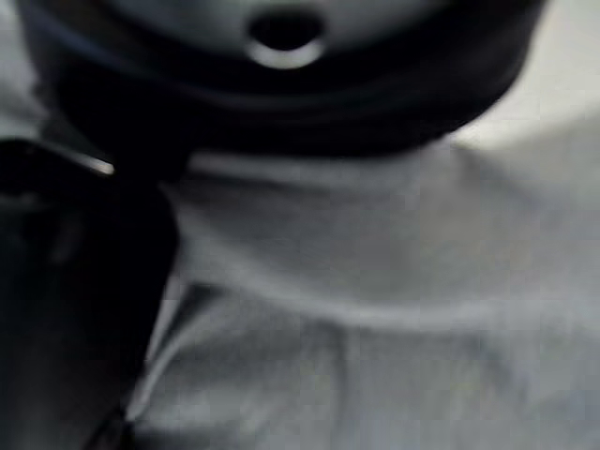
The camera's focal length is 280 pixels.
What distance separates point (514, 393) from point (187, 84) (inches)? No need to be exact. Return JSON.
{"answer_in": 4}
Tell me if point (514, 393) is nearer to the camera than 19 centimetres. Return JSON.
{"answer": true}
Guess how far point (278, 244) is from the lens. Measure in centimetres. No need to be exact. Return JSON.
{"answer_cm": 6}
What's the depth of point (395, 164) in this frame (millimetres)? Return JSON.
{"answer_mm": 69}
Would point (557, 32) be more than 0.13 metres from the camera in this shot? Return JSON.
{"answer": false}
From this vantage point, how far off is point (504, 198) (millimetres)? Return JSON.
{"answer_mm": 71}
